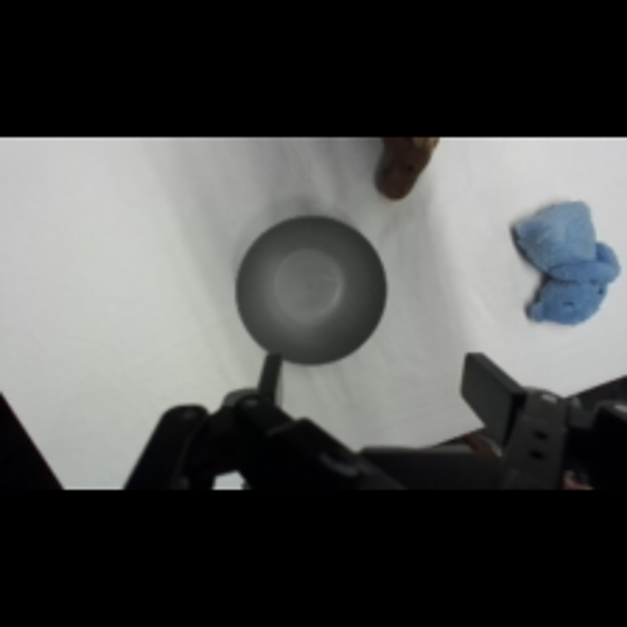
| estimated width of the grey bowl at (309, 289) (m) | 0.174 |
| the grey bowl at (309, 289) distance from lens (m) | 0.449 |
